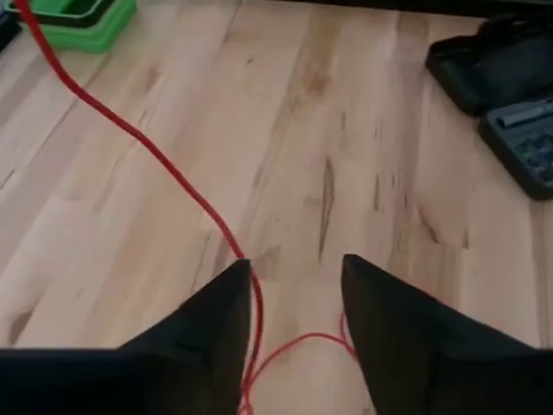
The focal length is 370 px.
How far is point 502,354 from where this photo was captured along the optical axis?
56 mm

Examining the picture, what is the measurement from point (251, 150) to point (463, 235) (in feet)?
0.625

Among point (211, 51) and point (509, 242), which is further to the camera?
point (211, 51)

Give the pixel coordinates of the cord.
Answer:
[145, 142]

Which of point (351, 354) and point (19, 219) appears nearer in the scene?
point (351, 354)

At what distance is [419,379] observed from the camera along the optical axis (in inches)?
2.56

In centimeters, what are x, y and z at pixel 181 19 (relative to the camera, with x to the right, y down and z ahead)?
(-11.7, -23.1, 45.4)

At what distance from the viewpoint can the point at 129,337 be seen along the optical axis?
26.4 centimetres

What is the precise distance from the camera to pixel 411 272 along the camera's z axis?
278mm

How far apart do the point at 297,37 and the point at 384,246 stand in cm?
26.5

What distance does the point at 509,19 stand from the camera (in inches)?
15.20

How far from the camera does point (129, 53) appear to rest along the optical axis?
0.426 metres

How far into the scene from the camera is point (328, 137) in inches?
13.63

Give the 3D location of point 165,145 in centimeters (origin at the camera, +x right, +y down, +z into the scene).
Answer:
(-10.6, -5.9, 35.3)

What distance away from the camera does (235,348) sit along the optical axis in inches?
3.11

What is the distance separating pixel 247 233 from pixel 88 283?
0.428 ft

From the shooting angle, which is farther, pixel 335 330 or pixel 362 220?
pixel 362 220

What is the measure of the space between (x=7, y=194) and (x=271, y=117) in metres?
0.256
